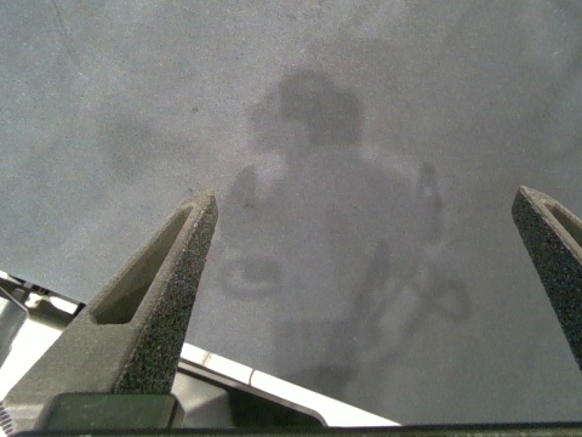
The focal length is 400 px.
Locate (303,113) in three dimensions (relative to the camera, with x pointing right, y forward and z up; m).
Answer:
(0.008, 0.218, 0.058)

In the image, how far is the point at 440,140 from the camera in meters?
0.217

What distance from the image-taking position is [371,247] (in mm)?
239

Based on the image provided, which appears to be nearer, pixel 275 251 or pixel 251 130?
pixel 251 130

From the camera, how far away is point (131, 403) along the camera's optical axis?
0.209 feet

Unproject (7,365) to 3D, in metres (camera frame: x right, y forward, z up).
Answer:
(-0.227, 0.342, -0.119)

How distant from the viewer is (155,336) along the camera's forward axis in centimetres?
8.2

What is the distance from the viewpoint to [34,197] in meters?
0.241

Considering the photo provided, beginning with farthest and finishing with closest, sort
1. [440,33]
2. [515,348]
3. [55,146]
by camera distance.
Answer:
[515,348]
[55,146]
[440,33]

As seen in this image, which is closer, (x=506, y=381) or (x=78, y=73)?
(x=78, y=73)

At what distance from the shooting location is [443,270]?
0.241 m

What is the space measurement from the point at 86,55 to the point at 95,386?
20.0 cm

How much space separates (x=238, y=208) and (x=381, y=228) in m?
0.086

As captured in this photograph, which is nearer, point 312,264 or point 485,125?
point 485,125

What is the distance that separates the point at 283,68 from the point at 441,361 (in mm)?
214

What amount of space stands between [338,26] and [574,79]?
13.5 cm

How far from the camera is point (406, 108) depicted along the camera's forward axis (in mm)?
214

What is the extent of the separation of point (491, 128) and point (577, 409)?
0.733 ft

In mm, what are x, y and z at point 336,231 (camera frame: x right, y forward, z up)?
(28, 237, -8)

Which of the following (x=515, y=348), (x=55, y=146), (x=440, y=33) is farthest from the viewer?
(x=515, y=348)

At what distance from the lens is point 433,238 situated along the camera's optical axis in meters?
0.235

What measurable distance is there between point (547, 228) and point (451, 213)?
137 millimetres

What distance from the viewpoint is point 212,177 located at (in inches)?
9.11
